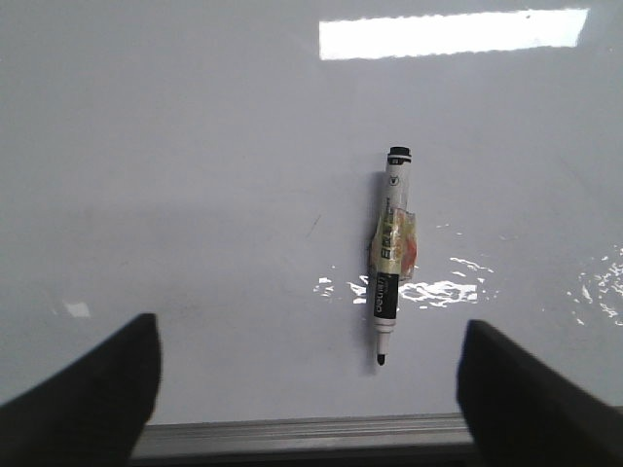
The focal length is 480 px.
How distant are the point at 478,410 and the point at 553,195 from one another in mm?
269

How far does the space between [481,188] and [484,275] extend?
0.196ft

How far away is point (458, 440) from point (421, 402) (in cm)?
3.2

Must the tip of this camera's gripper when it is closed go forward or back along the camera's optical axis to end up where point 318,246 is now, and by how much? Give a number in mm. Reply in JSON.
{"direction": "forward", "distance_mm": 206}

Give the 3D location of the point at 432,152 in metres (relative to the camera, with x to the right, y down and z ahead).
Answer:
(0.083, -0.043, 0.331)

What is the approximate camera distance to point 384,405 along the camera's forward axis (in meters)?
0.314

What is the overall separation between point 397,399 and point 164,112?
9.69 inches

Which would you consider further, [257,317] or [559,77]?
[559,77]

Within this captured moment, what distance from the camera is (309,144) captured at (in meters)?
0.329

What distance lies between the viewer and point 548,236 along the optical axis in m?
0.329

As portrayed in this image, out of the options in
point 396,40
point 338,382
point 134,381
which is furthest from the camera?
point 396,40

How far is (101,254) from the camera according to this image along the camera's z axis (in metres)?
0.315

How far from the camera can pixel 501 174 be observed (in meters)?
0.332

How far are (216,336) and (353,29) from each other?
0.750 feet

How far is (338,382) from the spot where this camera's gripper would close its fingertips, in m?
0.213

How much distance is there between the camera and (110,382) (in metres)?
0.086

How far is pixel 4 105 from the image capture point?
0.322 m

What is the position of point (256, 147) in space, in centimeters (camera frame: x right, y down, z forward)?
(-3.8, -4.5, 32.7)

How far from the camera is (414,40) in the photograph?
1.108 ft

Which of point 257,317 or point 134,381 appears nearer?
point 134,381

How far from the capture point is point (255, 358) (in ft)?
1.027

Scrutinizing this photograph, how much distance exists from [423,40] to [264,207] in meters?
0.162

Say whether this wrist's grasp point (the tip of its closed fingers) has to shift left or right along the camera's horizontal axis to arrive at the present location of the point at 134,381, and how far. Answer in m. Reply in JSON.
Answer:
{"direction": "left", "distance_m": 0.035}

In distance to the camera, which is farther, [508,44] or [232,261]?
[508,44]

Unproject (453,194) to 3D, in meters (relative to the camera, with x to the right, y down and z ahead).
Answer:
(0.096, -0.014, 0.329)

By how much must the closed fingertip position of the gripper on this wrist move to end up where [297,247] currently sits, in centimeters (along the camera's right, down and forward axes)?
(-1.0, -1.0, 20.5)

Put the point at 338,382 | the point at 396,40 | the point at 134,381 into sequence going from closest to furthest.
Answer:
the point at 134,381
the point at 338,382
the point at 396,40
